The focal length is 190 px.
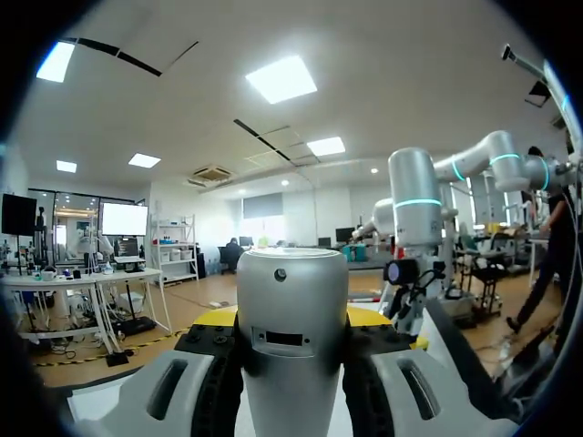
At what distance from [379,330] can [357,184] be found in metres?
5.350

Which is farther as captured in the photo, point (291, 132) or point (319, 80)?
point (291, 132)

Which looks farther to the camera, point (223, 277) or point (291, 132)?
point (223, 277)

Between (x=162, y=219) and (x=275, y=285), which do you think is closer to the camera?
(x=275, y=285)

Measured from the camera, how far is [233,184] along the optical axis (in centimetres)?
477.7

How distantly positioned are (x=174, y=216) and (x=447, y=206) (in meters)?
5.570

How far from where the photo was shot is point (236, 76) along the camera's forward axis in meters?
1.457

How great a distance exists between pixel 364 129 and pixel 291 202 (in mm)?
3126

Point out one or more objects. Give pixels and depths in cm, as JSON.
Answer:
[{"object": "probe", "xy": [291, 283], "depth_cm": 7.1}]

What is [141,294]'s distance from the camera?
273.5cm

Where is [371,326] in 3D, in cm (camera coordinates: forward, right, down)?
(7.7, 3.6, 4.8)

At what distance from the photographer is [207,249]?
511.7cm

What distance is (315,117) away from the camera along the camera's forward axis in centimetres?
239.8

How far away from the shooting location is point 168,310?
2221 mm

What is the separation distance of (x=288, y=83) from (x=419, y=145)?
9.378 feet

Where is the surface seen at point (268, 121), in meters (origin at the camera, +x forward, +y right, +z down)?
(2.419, -0.388, -1.460)

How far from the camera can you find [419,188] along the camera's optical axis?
0.282 m

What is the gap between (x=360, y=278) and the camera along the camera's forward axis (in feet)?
12.659
